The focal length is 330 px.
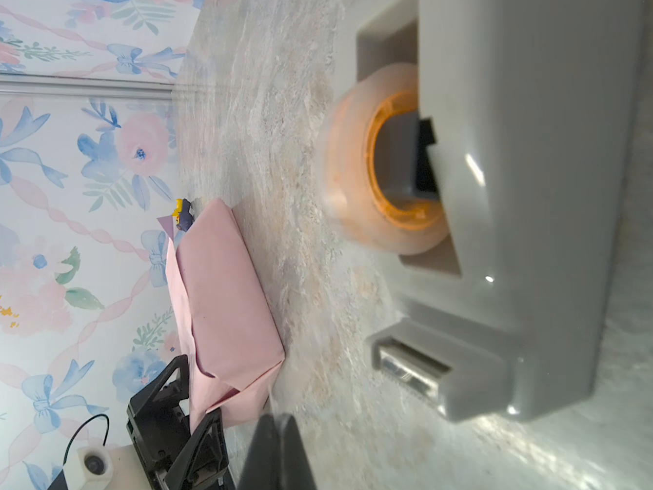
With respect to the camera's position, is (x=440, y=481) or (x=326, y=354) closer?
(x=440, y=481)

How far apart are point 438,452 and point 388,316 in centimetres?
5.9

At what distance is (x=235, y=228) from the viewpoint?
36.8 cm

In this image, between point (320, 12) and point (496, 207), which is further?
point (320, 12)

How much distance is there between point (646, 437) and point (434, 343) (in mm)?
52

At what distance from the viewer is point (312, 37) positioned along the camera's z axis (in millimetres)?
205

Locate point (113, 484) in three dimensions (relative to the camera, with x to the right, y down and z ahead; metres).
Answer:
(-0.195, 0.207, 0.274)

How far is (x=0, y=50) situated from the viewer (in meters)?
0.51

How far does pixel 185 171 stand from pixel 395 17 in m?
0.69

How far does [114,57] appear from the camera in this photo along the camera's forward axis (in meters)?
0.60

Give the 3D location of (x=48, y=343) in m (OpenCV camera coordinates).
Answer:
(-0.653, 0.217, 0.679)

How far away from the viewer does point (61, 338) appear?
27.28 inches

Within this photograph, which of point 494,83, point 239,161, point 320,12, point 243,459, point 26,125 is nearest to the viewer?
point 494,83

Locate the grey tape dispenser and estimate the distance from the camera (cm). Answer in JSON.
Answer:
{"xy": [516, 182], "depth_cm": 7.8}

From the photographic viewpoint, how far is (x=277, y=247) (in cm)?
28.8

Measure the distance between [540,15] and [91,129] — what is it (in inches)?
35.47

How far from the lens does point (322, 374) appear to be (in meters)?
0.24

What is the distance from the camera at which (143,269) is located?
788 millimetres
